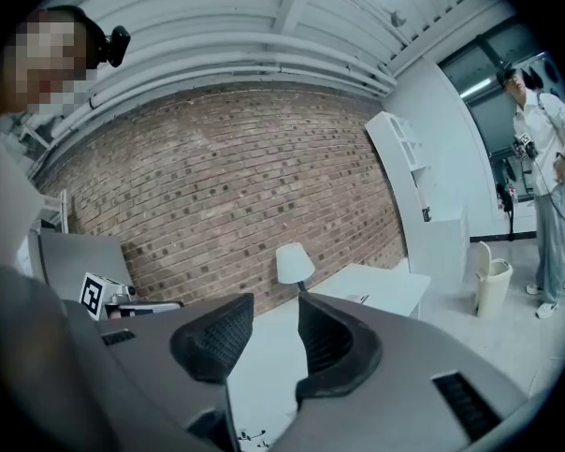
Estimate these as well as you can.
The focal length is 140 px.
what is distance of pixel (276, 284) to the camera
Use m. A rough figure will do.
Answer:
Depth: 0.86 meters.
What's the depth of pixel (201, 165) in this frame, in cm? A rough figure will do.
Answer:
Its depth is about 77 centimeters.
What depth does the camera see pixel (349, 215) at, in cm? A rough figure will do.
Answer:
Close to 110 centimeters.
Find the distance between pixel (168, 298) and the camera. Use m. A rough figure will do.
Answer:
Maybe 0.64 meters.
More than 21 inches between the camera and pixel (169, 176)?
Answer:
yes
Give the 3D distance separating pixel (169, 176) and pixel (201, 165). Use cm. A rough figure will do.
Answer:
21 centimeters or so.
